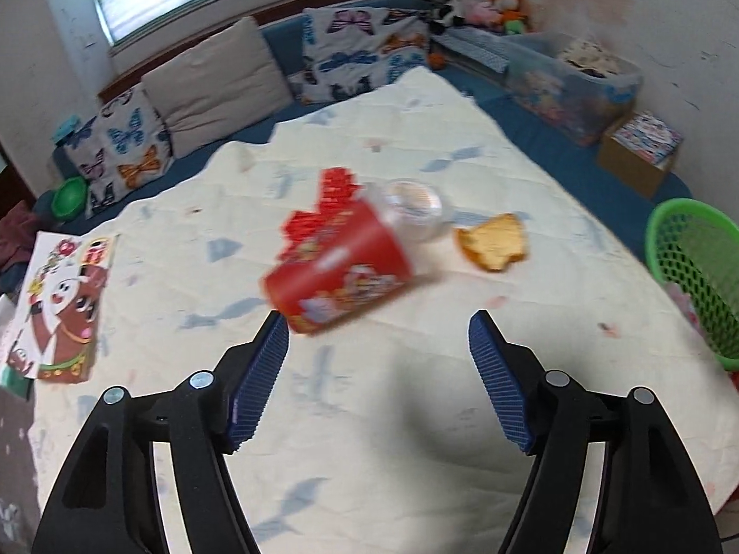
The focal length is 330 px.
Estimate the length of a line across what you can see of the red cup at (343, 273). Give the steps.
True size ≈ 6.6 cm
Edge pixels: (313, 235), (368, 303)
Size in the image = √((368 − 313)² + (303 − 235)²) = 87 px
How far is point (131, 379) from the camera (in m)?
0.25
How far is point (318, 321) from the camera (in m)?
0.24
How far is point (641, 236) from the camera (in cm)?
59.3
